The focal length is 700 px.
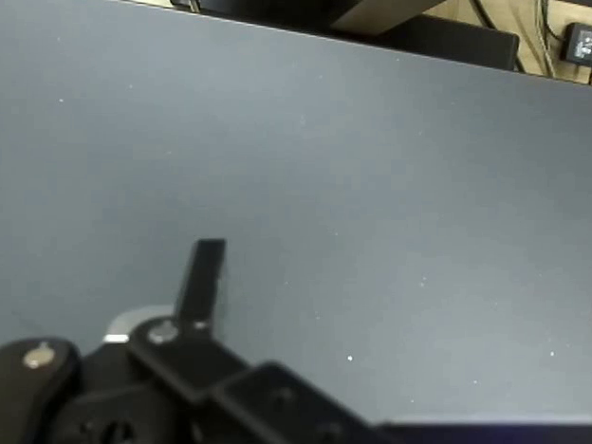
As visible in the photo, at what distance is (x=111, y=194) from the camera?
1.468 feet

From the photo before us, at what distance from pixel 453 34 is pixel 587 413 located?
2.347 feet

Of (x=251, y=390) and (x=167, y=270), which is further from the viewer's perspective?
(x=167, y=270)

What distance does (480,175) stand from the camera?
0.473 meters

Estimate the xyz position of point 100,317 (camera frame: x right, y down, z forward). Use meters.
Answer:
(-0.128, 0.062, 0.458)

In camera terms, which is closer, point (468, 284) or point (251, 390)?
point (251, 390)

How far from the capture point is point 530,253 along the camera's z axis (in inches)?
19.11

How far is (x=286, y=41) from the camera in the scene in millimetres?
445

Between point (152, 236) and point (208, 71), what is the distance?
0.372ft

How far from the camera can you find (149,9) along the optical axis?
1.417 feet

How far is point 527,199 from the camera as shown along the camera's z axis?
47.9 centimetres

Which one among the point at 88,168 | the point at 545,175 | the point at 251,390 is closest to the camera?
the point at 251,390

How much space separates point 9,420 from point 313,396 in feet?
0.134

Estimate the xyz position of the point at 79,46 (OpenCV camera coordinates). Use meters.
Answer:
(-0.136, -0.111, 0.431)

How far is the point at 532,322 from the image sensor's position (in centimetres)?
49.3

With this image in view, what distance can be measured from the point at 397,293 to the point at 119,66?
238 mm

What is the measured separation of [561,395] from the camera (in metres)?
0.503

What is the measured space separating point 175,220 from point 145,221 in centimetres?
2.0

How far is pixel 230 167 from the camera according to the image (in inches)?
17.85

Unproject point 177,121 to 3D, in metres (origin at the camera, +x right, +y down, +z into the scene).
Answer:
(-0.076, -0.065, 0.445)

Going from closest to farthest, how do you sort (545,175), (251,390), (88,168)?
1. (251,390)
2. (88,168)
3. (545,175)

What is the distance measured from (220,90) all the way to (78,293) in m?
0.161

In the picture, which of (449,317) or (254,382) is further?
(449,317)
